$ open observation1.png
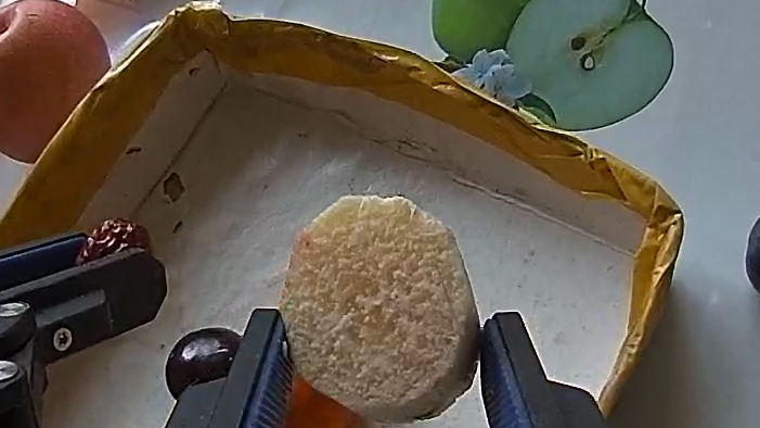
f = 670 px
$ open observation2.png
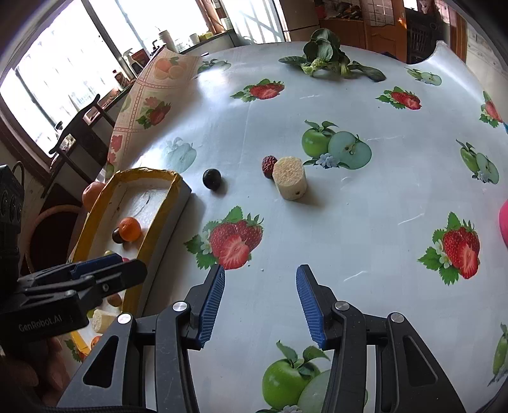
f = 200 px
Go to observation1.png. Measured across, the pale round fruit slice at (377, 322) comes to 3.3 cm.
